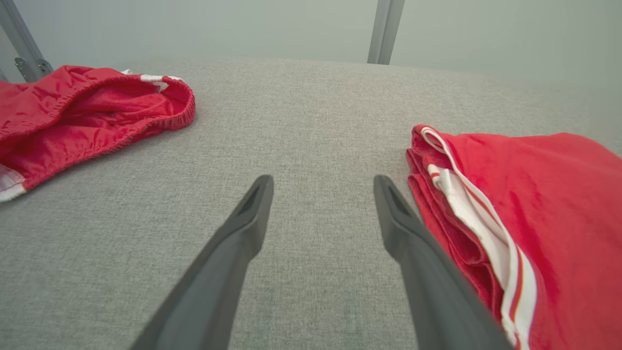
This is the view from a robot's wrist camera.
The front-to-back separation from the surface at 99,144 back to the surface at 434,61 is 0.51 meters.
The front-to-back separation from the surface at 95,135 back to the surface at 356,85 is 0.11 meters.
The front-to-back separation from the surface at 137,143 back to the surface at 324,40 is 0.46 meters.
